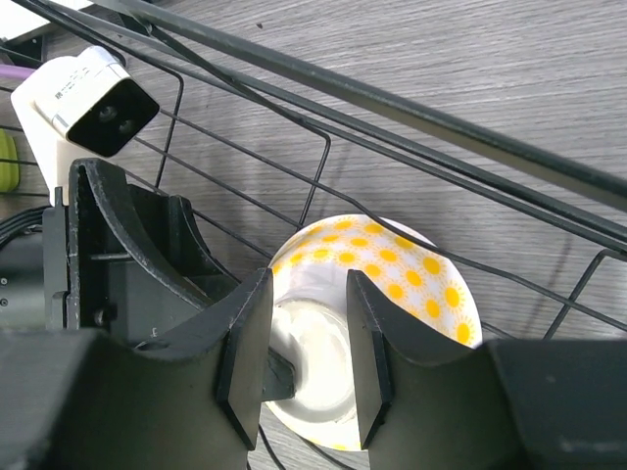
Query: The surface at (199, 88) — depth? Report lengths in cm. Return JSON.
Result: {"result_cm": 27.8}
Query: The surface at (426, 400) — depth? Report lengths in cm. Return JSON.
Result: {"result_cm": 5.2}
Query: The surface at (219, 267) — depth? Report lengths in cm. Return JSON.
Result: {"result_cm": 22.9}
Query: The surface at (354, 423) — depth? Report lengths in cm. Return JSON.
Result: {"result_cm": 15.1}
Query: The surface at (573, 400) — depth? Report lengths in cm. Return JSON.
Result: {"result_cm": 3.1}
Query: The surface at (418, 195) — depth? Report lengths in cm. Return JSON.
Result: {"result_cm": 20.9}
